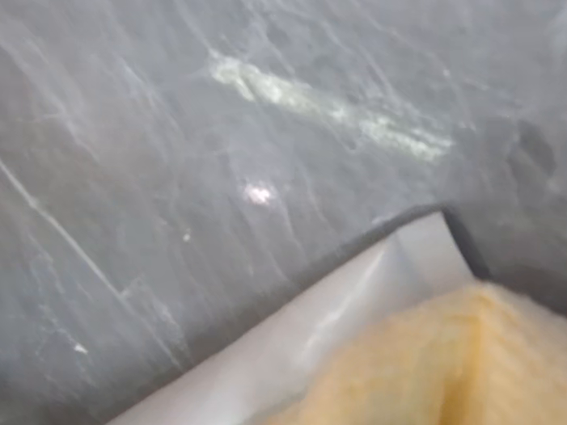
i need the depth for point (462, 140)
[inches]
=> 3.1in
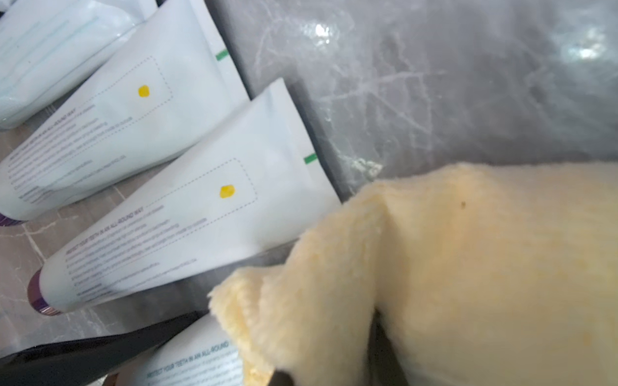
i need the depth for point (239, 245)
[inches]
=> 5.0in
